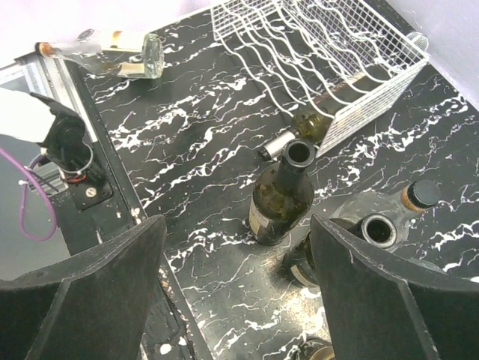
[request] How long is the wine bottle at pixel (123, 54) in reality?
[reply] Roughly 10.4 in at its longest.
[request] Width of the wine bottle at pixel (123, 54) please.
[reply] It's about 3.3 in across.
[request] If you stretched a string from the label at pixel (258, 221) straight to the dark bottle at pixel (283, 191), how long would it be?
[reply] The distance is about 3.6 in.
[request] Who is nearer to the camera, the wine bottle at pixel (123, 54) or the label at pixel (258, 221)?
[reply] The label is in front.
[request] Identify the one closer to the camera: the dark bottle at pixel (283, 191) or the rack.
[reply] The dark bottle sits closer.
[request] How far is the rack at pixel (343, 37) to the wine bottle at pixel (123, 54)?
[reply] Around 19.3 in.
